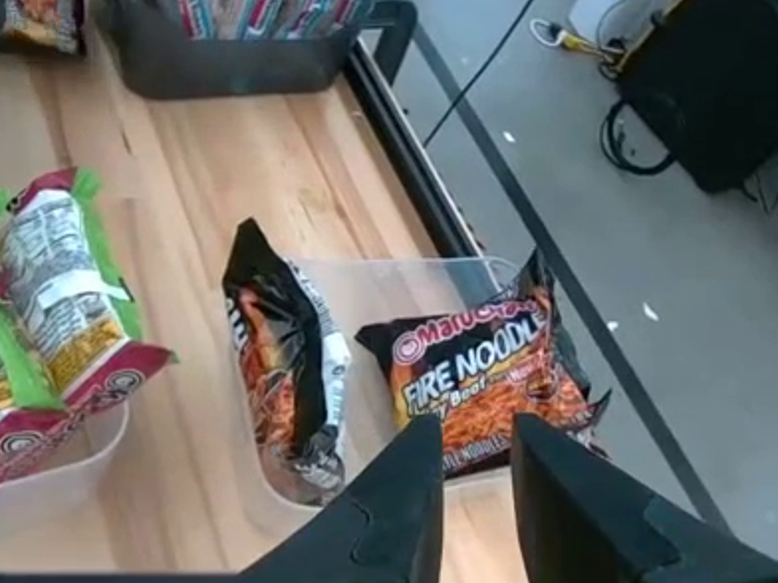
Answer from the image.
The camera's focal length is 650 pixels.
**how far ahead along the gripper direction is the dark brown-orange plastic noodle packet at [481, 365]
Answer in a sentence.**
Along where the gripper points, the separation between its tips and the dark brown-orange plastic noodle packet at [481, 365] is 251 mm.

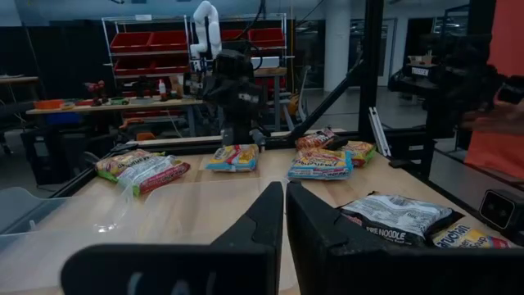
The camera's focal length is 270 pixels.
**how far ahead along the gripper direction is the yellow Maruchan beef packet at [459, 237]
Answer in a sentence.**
Along where the gripper points, the separation between its tips and the yellow Maruchan beef packet at [459, 237] is 183 mm.

